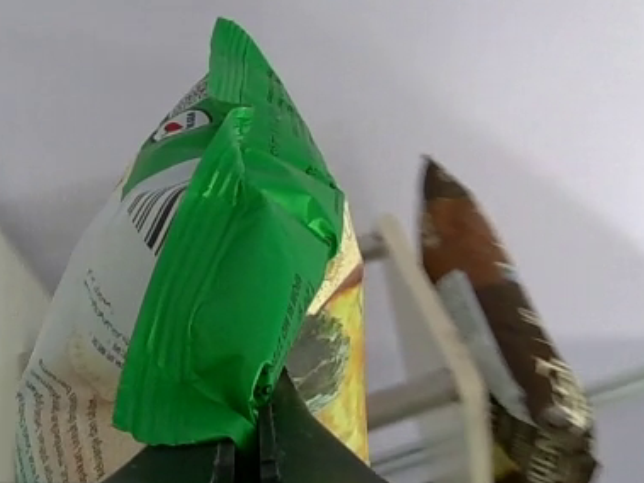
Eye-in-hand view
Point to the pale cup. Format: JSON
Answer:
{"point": null}
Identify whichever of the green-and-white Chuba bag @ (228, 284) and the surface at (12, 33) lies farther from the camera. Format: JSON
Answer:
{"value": "surface at (12, 33)"}
